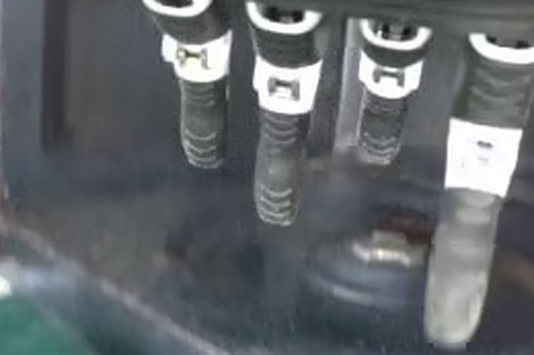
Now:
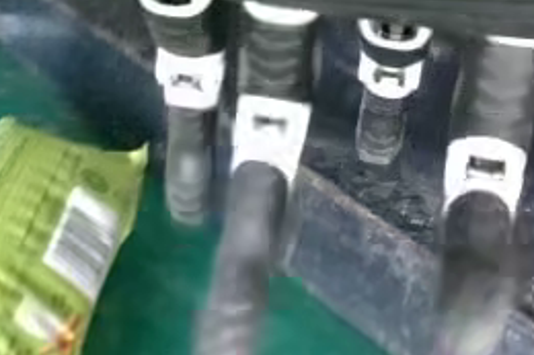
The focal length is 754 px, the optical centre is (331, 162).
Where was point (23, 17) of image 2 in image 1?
[43, 273]
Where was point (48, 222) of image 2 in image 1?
out of view
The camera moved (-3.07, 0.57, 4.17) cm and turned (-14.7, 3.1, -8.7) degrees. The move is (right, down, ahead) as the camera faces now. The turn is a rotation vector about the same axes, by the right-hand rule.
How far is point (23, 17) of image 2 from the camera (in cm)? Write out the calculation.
In image 1: (43, 273)
Lens distortion: too large to triangulate
Depth by eye ~ 29.7 cm
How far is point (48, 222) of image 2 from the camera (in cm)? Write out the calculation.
In image 1: out of view, so can't triangulate
Depth by eye ~ 16.7 cm
